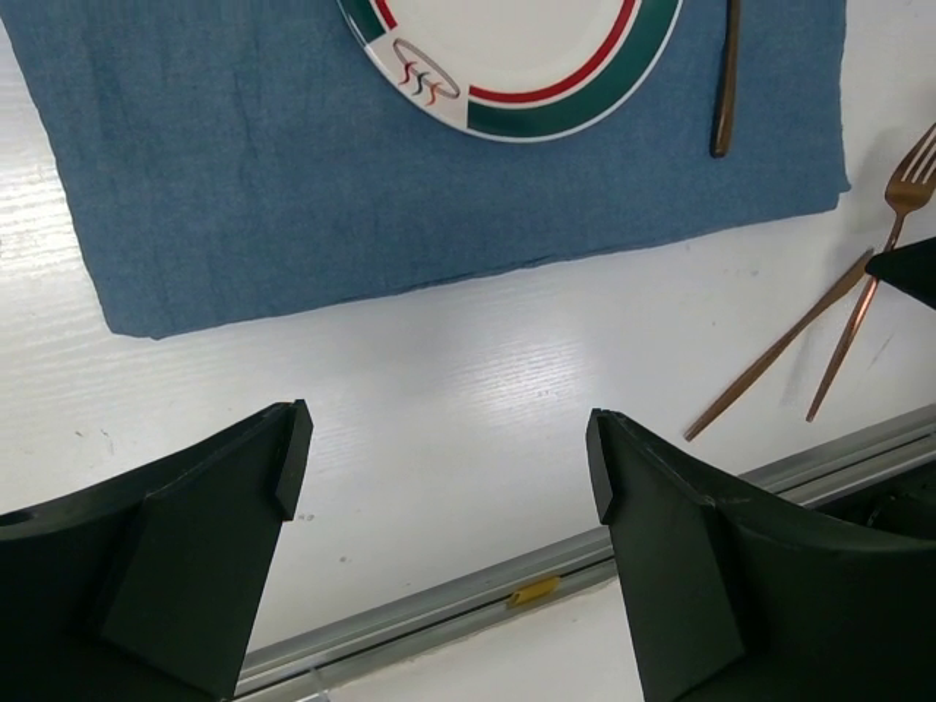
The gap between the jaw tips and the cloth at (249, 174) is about 8in.
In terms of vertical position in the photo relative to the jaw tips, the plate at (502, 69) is further up.
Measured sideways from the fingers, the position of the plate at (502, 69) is 1in to the right.
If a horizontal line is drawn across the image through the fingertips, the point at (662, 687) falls below it.
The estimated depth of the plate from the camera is 12in.
